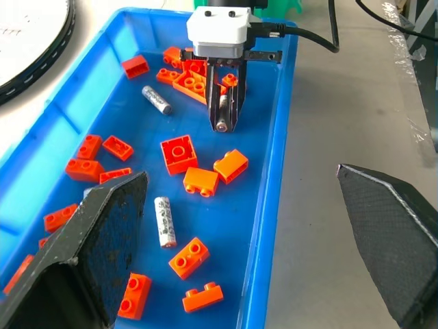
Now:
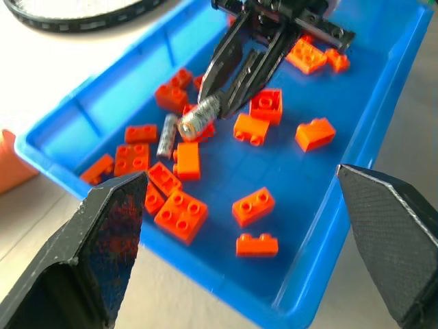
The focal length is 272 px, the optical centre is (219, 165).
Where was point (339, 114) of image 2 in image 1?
[246, 140]
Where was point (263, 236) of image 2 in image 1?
[207, 286]
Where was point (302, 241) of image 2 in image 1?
[242, 276]
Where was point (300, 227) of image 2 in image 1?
[237, 263]
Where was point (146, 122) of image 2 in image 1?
[64, 204]
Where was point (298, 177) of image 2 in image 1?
[225, 214]
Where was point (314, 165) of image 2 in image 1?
[236, 198]
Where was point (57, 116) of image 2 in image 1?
out of view
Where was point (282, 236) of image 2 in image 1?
[223, 278]
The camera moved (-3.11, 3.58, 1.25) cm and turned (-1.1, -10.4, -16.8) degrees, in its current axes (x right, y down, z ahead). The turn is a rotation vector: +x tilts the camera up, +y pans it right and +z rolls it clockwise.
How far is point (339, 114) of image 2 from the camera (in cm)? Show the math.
In image 1: (246, 140)
Lens distortion: small
Without the rotation = (246, 140) rotated by (1.1, 10.4, 16.8) degrees = (304, 150)
Parallax in y = 150 - 114 = 36 px
Pixels from centre = 150 - 165 = -15 px
Depth = (focal length · move down - pixels from centre · move ahead) / parallax = (272 · 3.58 - (-15) · 1.25) / 36 = (973.76 - (-18.75)) / 36 = 992.51 / 36 = 27.6 cm
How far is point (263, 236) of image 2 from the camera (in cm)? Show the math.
In image 1: (207, 286)
Lens distortion: small
Without the rotation = (207, 286) rotated by (1.1, 10.4, 16.8) degrees = (222, 278)
Parallax in y = 278 - 236 = 42 px
Pixels from centre = 278 - 165 = 113 px
Depth = (focal length · move down - pixels from centre · move ahead) / parallax = (272 · 3.58 - 113 · 1.25) / 42 = (973.76 - 141.25) / 42 = 832.51 / 42 = 19.8 cm
